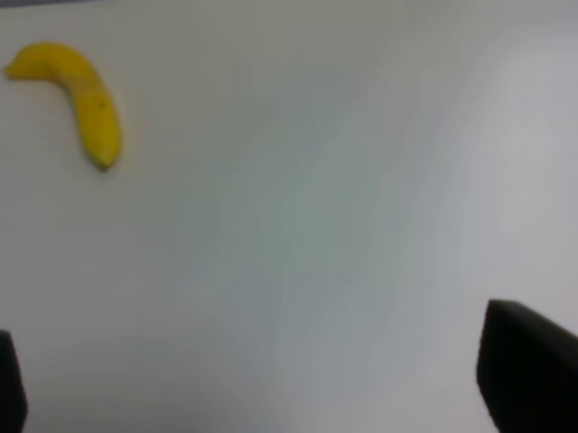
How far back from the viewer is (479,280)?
1.328ft

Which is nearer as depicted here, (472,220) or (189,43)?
(472,220)

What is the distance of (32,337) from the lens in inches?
16.03

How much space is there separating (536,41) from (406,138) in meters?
0.179

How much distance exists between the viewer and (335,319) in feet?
1.299

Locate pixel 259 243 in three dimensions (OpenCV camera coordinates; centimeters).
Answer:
(-2.7, 1.2, 43.6)

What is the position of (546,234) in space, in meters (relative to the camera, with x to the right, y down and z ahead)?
(0.191, 0.005, 0.422)

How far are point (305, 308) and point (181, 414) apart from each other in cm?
11.0

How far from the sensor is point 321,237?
0.434 metres

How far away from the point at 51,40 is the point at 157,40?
11.6 centimetres

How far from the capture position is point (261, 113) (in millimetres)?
513

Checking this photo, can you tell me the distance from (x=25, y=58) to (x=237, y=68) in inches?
8.23

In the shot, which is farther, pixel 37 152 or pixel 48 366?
pixel 37 152

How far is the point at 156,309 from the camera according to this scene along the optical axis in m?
0.411

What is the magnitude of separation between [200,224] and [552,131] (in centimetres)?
30.9

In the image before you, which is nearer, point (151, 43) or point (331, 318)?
point (331, 318)

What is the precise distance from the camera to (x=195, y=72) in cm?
55.1

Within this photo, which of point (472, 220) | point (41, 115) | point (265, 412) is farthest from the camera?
point (41, 115)

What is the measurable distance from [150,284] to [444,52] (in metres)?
0.353

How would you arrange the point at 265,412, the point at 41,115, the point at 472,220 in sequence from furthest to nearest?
1. the point at 41,115
2. the point at 472,220
3. the point at 265,412

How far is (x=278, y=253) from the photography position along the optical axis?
430 mm

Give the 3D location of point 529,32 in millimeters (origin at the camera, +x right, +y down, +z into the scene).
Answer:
(231, -192, 550)

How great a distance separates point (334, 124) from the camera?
19.66 inches
